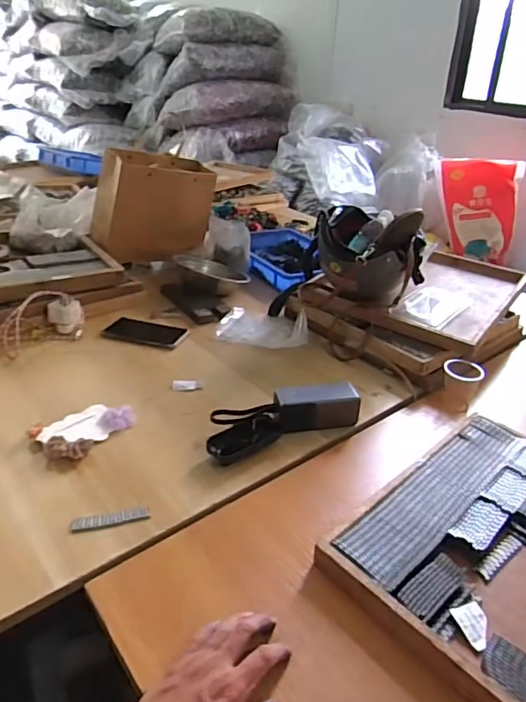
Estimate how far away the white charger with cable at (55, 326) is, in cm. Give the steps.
Opposite edges: (0, 333), (83, 308)
Actual size ≈ 16.3 cm
Size in pixels = √((83 - 0)² + (333 - 308)²) = 87 px
Focal length ≈ 510 px
Depth = focal length × actual size / size in pixels = 510 × 16.3 / 87 = 95.6 cm
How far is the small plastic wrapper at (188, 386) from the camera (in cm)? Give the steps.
Opposite edges: (171, 386), (202, 386)
Actual size ≈ 5.2 cm
Size in pixels = 202 - 171 = 31 px
Depth = focal length × actual size / size in pixels = 510 × 5.2 / 31 = 85.5 cm
